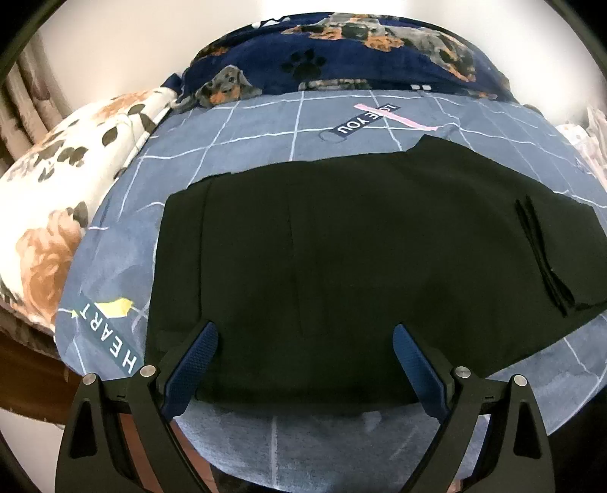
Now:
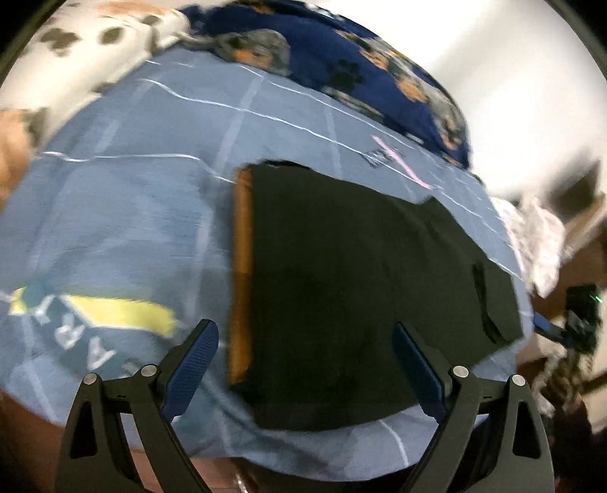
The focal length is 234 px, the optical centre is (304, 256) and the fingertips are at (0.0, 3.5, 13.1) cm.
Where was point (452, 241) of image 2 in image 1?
[465, 178]
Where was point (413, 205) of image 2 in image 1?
[389, 154]
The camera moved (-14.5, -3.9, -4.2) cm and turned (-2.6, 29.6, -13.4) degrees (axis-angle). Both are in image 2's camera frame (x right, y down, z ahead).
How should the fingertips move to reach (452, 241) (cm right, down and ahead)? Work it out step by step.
In image 1: (465, 178)
Lens distortion: significant, but it mostly cancels in the depth
Corrected for the turn = (465, 178) rotated by (2.6, -29.6, 13.4) degrees = (338, 202)
Disparity in x = 338 - 452 = -114 px
Pixels from centre = 338 - 304 = 34 px
Depth = (focal length * move right - pixels from centre * move ahead) / disparity = (234 * (-14.5) - 34 * (-4.2)) / (-114) = (-3393 - (-142.8)) / (-114) = -3250.2 / (-114) = 28.5 cm
Right of the camera ≈ 21.1 cm
Down from the camera ≈ -2.3 cm
Offset = (right, down, depth) - fingertips = (21.1, -2.3, 28.5) - (0.0, 3.5, 13.1) = (21.1, -5.8, 15.4) cm
Would the fingertips close on that exact spot? no
